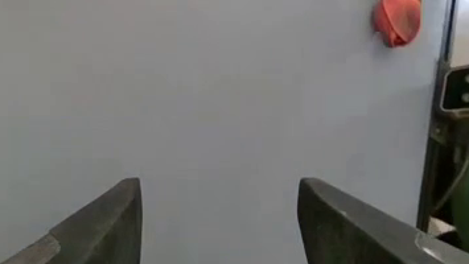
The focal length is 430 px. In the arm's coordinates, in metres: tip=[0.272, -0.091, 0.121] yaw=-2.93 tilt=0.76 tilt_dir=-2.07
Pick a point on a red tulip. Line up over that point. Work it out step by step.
Red tulip: pixel (398, 7)
Going straight down, the gripper lands at: (70, 205)
Error right in the image ≈ 0.238 m
Error up in the image ≈ 0.154 m
Image right, in the arm's axes = (cos(yaw), sin(yaw)) = (cos(-2.93), sin(-2.93)) = (-0.978, -0.210)
Image up, in the arm's axes = (-sin(yaw), cos(yaw)) = (0.210, -0.978)
Move = error right · image right + error up · image up = 0.238 · (-0.978, -0.210) + 0.154 · (0.210, -0.978) = (-0.200, -0.201) m
Goal = tip + move = (0.272, -0.091) + (-0.200, -0.201) = (0.072, -0.292) m
Length of the move = √((-0.200)² + (-0.201)²) = 0.284 m
Already lined up (within 0.02 m)? 0.284 ≥ 0.02, so no
